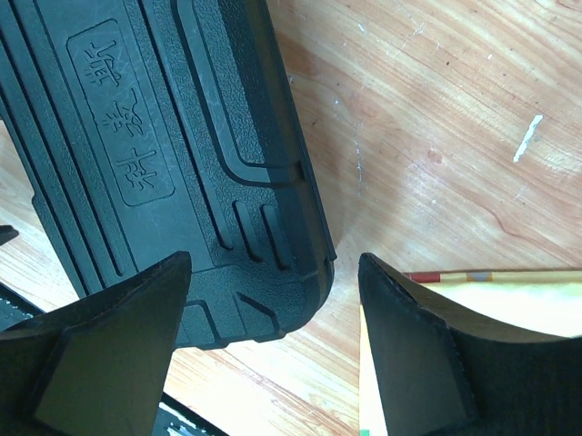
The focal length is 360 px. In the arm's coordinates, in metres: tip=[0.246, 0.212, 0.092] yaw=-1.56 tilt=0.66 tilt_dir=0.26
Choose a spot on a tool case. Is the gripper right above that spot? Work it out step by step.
Tool case: pixel (148, 113)
Where the gripper would land: (278, 253)
Gap right in the image: about -0.058 m
Gap up in the image: about 0.062 m
Image right, in the arm's axes = (cos(yaw), sin(yaw)) = (cos(-1.56), sin(-1.56)) = (0.011, -1.000)
Image up, in the arm's axes = (-sin(yaw), cos(yaw)) = (1.000, 0.011)
Move = gap right * image right + gap up * image up = -0.058 * (0.011, -1.000) + 0.062 * (1.000, 0.011) = (0.061, 0.059) m
Goal = tip + move = (0.246, 0.212) + (0.061, 0.059) = (0.307, 0.271) m
Distance to move = sqrt(0.061^2 + 0.059^2) = 0.085 m
Lined up (within 0.02 m)? 0.085 >= 0.02, so no
